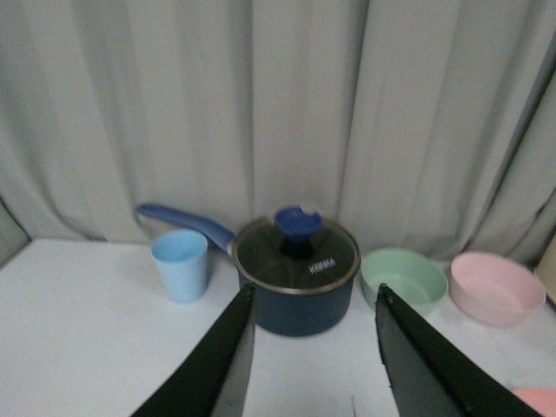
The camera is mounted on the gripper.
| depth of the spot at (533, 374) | 420mm |
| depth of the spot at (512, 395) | 63mm |
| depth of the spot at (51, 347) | 443mm |
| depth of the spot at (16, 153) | 489mm |
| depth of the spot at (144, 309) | 494mm |
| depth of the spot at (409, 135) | 432mm |
